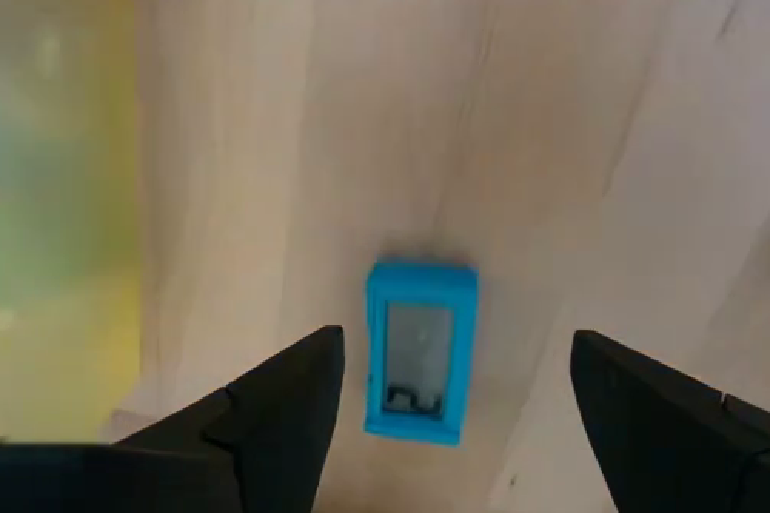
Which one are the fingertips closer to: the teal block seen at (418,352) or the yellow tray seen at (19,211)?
the teal block
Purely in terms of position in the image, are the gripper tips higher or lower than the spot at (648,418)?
higher
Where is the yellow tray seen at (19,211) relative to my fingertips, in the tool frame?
left 12.2 cm, up 2.1 cm, forward 4.1 cm
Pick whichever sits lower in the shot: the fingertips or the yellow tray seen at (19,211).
the fingertips
